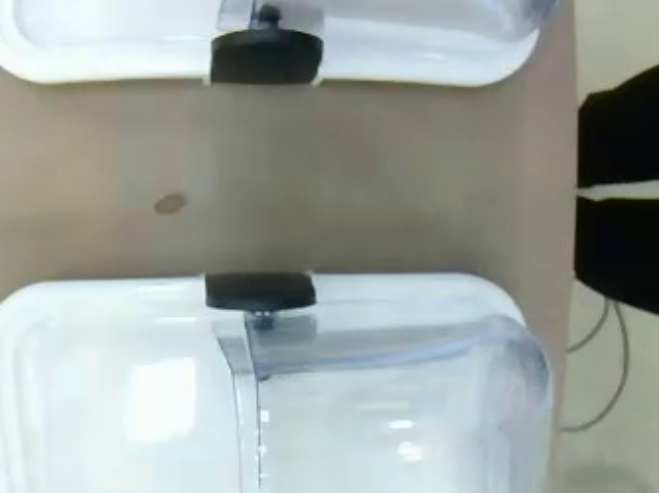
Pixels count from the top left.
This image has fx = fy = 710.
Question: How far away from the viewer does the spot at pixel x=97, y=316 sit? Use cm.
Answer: The camera is 35.9 centimetres from the spot at pixel x=97, y=316.

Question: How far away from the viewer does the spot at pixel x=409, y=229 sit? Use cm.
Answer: The camera is 40.6 centimetres from the spot at pixel x=409, y=229.

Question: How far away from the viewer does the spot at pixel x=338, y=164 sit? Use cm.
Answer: The camera is 39.8 centimetres from the spot at pixel x=338, y=164.

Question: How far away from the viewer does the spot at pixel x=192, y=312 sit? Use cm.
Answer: The camera is 36.7 centimetres from the spot at pixel x=192, y=312.

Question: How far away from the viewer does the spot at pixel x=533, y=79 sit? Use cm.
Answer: The camera is 41.2 centimetres from the spot at pixel x=533, y=79.

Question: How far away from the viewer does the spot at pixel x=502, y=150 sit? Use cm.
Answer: The camera is 41.1 centimetres from the spot at pixel x=502, y=150.

